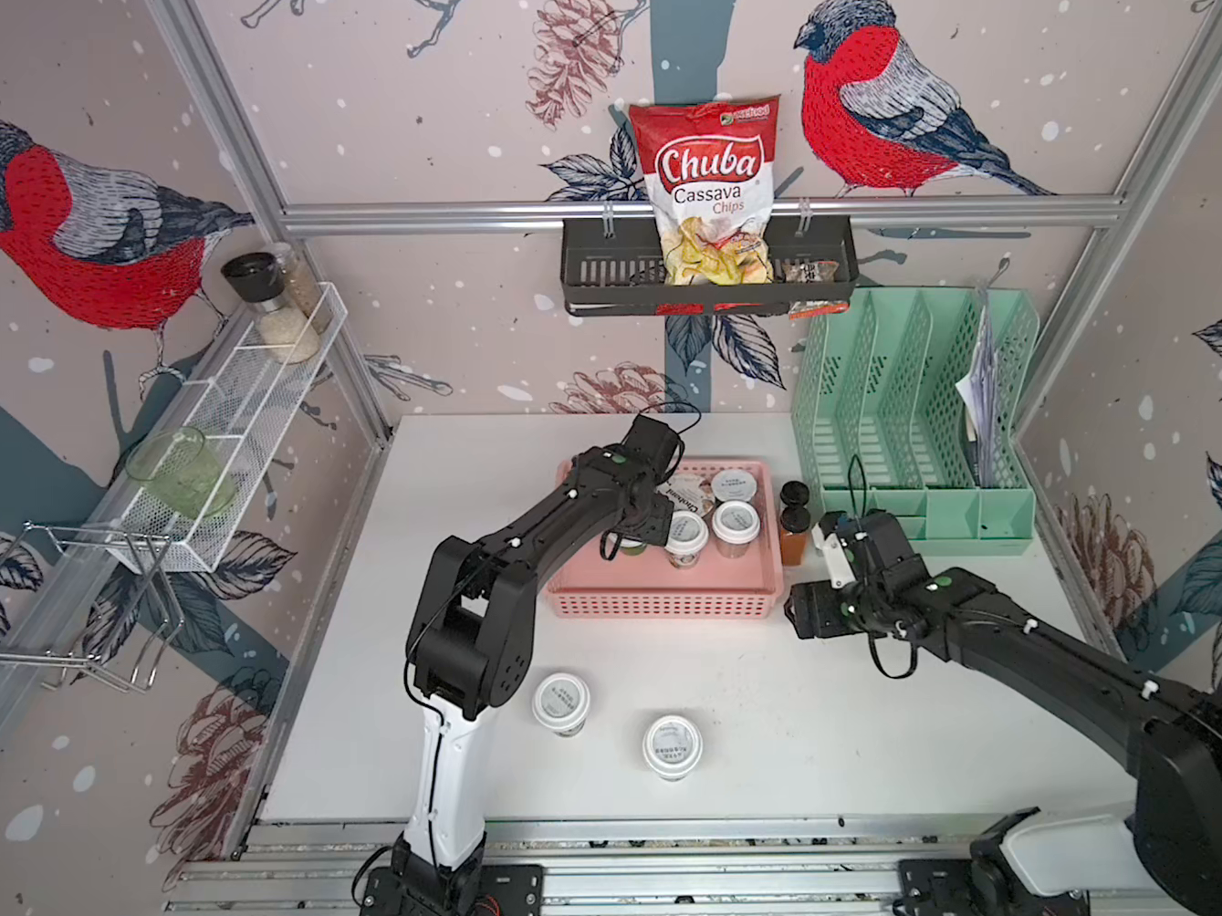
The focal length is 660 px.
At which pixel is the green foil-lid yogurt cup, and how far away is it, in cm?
(730, 485), 106.3 cm
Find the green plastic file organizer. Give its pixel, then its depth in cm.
(901, 400), 114.1 cm
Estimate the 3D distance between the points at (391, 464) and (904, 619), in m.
0.936
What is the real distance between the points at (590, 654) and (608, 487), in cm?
35.3
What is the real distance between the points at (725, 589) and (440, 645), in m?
0.537
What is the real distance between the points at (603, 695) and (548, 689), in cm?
10.3
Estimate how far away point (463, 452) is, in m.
1.219
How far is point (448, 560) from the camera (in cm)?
56.2
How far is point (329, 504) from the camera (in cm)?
114.5
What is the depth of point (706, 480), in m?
1.075
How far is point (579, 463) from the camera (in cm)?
72.2
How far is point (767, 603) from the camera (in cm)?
93.4
